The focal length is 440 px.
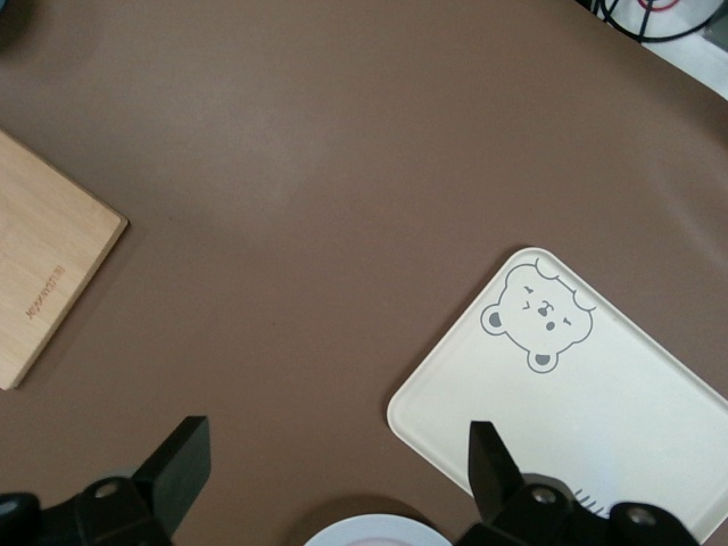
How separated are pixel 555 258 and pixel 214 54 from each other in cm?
44.4

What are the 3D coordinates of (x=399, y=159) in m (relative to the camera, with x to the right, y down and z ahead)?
(0.036, -0.132, 0.493)

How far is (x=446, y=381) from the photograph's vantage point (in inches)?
19.60

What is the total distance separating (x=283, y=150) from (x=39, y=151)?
0.917ft

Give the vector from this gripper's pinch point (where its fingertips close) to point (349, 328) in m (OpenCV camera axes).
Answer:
(-0.010, -0.005, 0.338)

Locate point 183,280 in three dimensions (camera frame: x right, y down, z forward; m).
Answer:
(-0.210, 0.003, 0.502)

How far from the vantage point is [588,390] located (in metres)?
0.497

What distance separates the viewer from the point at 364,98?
49.0 centimetres

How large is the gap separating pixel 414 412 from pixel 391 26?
1.418ft

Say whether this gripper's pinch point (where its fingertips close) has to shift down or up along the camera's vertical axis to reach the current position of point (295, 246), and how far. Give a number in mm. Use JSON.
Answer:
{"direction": "up", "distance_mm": 98}

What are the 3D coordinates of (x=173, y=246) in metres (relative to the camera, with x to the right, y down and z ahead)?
(-0.221, -0.036, 0.500)

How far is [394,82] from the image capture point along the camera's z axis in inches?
19.25

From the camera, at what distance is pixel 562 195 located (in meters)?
0.492

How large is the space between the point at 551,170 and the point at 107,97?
0.506 m

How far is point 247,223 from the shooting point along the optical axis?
0.498 m

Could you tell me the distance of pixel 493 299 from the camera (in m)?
0.494

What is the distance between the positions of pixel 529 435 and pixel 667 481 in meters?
0.167

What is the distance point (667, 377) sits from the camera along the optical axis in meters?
0.496

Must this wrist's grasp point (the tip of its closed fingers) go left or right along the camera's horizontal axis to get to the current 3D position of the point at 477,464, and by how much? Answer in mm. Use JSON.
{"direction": "right", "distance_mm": 45}

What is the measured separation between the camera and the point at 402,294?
50.0 centimetres

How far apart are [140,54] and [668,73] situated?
23.17 inches

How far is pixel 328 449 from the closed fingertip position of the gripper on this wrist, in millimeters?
372
